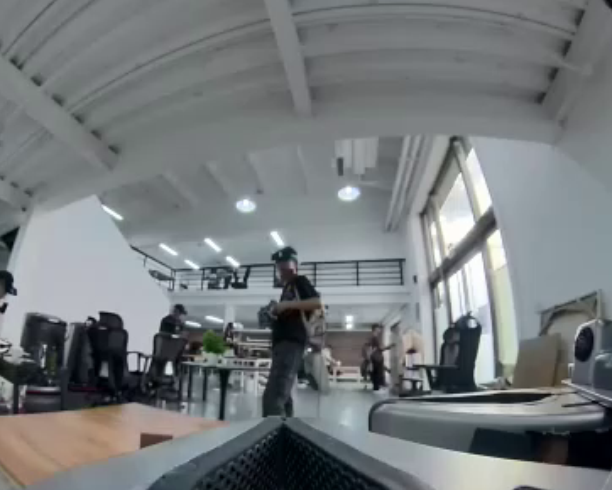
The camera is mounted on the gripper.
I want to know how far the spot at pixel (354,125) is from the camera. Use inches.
about 69 inches
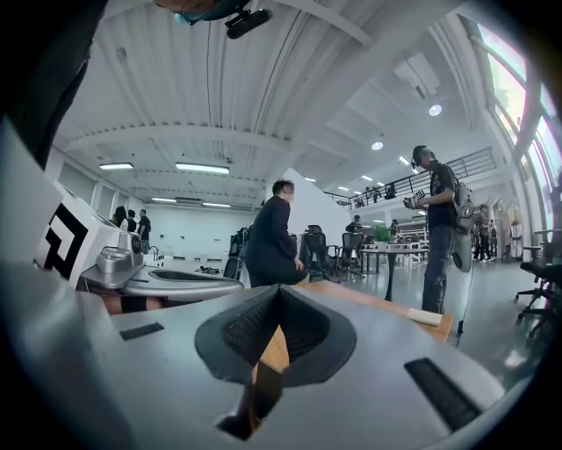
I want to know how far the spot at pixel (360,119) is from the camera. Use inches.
about 151 inches
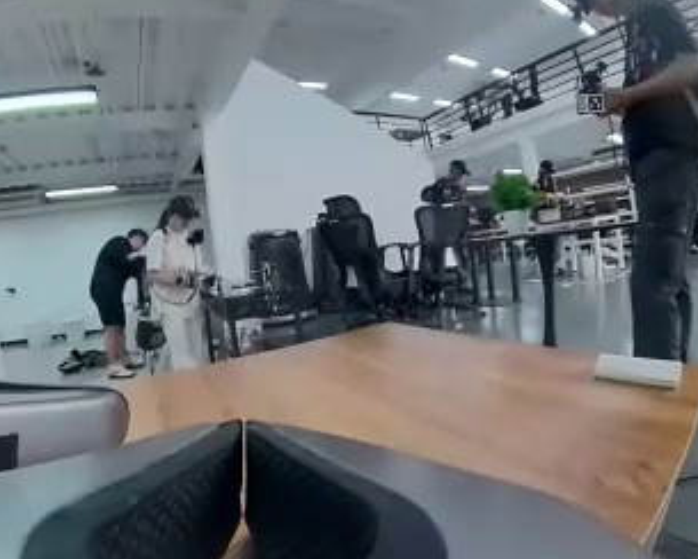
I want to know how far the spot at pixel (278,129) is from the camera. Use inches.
about 158 inches
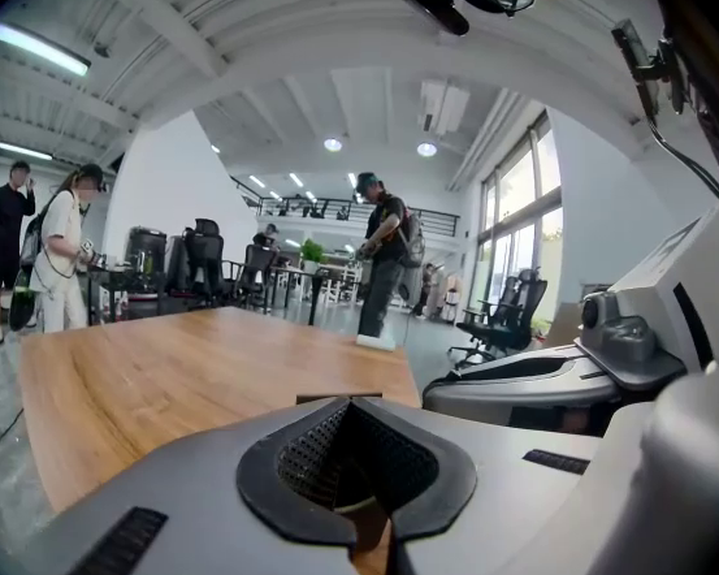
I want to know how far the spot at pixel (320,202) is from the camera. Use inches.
about 261 inches
